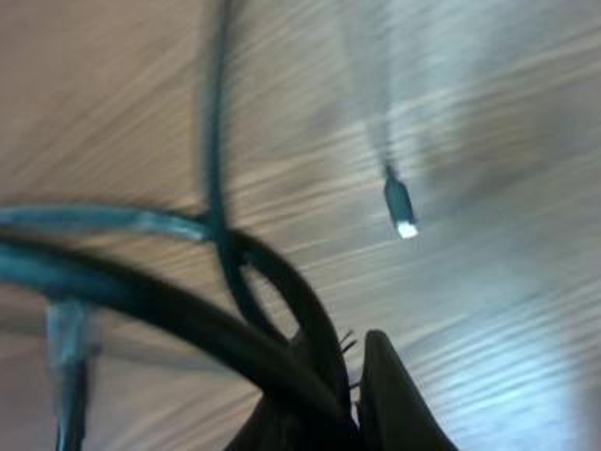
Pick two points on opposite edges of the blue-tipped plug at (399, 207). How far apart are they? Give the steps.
Actual size ~ 5.7 cm
Edge pixels: (387, 163), (408, 237)
Apparent size = sqrt((408 - 387)**2 + (237 - 163)**2) = 77 px
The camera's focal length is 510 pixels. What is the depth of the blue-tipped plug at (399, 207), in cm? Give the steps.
Depth = focal length * actual size / apparent size = 510 * 5.7 / 77 = 37.8 cm
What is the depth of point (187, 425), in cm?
44.7
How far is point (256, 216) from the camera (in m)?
0.399
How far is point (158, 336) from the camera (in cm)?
43.7
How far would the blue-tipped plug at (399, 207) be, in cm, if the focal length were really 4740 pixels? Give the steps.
Depth = focal length * actual size / apparent size = 4740 * 5.7 / 77 = 350.9 cm
